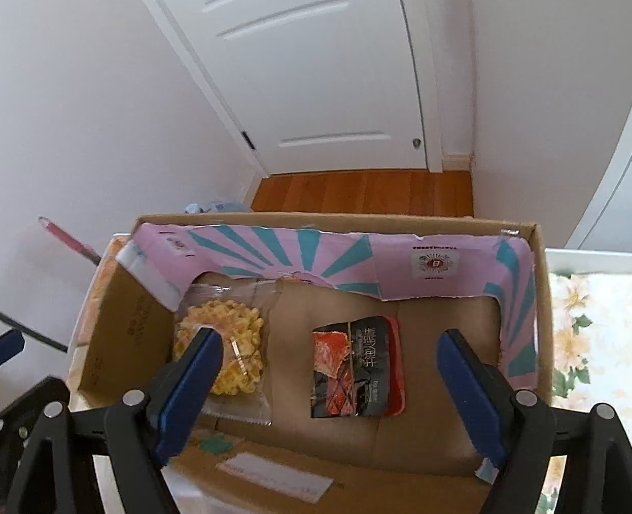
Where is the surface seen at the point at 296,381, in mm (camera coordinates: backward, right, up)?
(-238, -16, -101)

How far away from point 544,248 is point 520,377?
6.9 centimetres

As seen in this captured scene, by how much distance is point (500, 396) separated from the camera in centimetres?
6.8

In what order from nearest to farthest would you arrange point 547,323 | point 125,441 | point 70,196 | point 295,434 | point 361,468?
point 125,441 < point 547,323 < point 361,468 < point 295,434 < point 70,196

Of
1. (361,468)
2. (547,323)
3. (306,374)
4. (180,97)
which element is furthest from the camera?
(180,97)

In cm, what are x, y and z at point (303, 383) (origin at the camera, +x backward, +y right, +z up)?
(-23.5, -1.0, -10.1)

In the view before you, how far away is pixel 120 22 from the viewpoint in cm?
63.6

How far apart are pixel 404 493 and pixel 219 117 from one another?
1347 millimetres

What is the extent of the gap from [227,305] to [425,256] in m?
0.177

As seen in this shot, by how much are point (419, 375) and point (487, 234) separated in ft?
0.383

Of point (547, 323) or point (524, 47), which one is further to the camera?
point (524, 47)

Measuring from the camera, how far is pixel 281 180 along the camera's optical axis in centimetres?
145.2

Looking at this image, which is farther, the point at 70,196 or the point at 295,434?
the point at 70,196

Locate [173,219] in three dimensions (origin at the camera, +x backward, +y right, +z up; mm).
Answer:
(-239, -119, 30)

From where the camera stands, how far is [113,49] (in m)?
0.657

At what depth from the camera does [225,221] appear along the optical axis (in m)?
0.217

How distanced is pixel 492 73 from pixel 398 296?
60.2 cm

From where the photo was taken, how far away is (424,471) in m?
0.170

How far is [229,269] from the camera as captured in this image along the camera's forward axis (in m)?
0.284

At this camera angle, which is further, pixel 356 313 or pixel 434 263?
pixel 356 313

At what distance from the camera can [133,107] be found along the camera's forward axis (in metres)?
0.795

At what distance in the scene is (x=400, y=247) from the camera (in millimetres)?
177

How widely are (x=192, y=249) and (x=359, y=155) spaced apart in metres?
1.111
